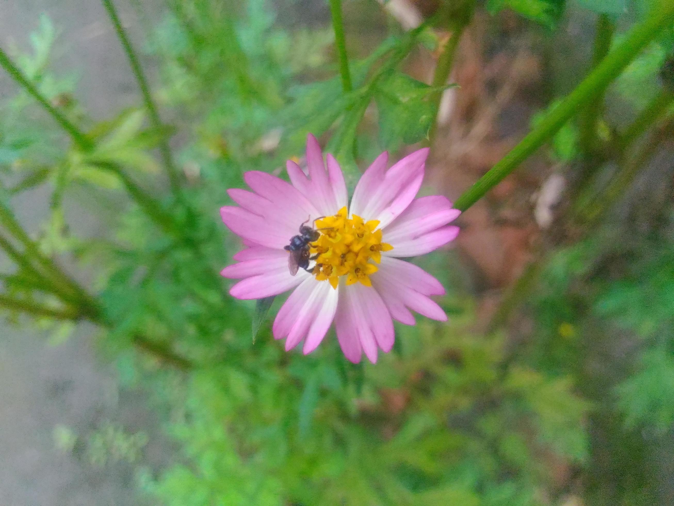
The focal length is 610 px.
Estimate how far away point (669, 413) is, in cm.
10.1
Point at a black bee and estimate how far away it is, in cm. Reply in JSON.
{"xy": [301, 248], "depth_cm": 6.8}
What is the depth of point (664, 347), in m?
0.100
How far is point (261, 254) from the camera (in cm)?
6.9
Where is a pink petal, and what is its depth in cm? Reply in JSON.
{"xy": [267, 210], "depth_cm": 6.7}
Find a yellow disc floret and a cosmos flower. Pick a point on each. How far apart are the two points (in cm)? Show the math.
Yellow disc floret: at (347, 248), depth: about 6.7 cm
Cosmos flower: at (340, 250), depth: about 6.7 cm
Offset across the image: about 0.1 cm
Depth offset = 6.7 - 6.7 = 0.0 cm
Distance = sqrt(offset across the image^2 + depth offset^2) = sqrt(0.1^2 + 0.0^2) = 0.1 cm
